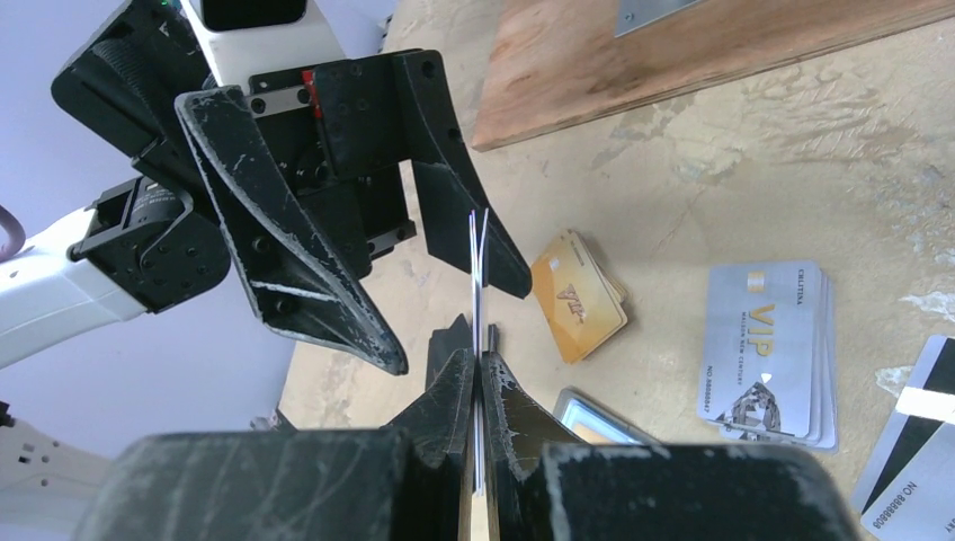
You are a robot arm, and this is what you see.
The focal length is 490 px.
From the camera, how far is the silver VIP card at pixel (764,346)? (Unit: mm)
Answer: Around 248 millimetres.
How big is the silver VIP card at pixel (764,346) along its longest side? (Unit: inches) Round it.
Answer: Around 3 inches.
